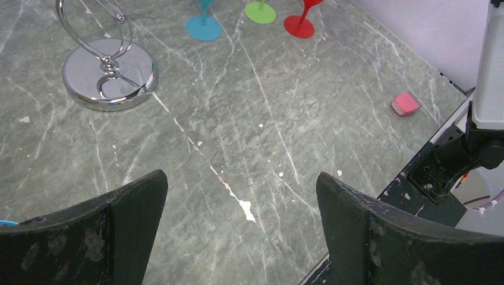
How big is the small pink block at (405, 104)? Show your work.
True span ≈ 4.7 cm
Endpoints: (396, 112), (413, 98)
Apparent span = √((413 − 396)² + (112 − 98)²) = 22 px
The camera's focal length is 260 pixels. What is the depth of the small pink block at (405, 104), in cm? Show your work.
Distance from the camera = focal length × true span / apparent span = 260 × 4.7 / 22 = 55.5 cm
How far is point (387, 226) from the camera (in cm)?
7.2
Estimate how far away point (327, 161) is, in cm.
45.1
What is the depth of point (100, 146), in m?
0.383
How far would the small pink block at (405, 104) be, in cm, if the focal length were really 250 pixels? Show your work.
Distance from the camera = focal length × true span / apparent span = 250 × 4.7 / 22 = 53.4 cm
